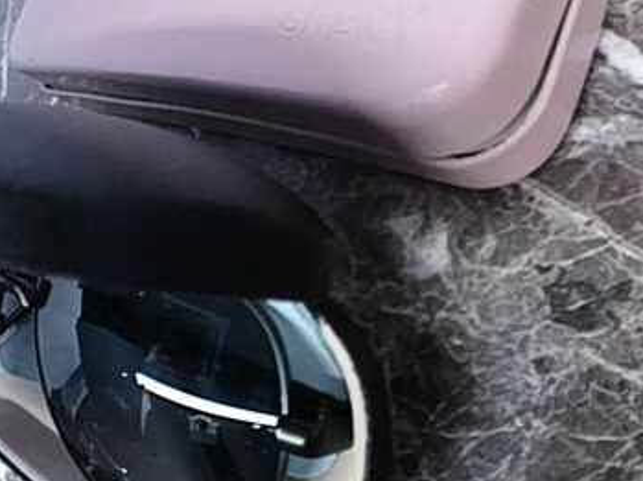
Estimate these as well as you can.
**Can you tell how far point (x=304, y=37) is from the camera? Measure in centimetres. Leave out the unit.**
9.1

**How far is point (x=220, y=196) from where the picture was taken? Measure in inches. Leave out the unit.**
2.8

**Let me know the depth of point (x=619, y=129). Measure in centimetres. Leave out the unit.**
9.1

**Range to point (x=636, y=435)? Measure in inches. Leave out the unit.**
3.1

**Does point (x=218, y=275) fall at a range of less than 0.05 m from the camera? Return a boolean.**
false

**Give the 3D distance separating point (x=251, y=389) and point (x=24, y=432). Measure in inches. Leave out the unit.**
2.7

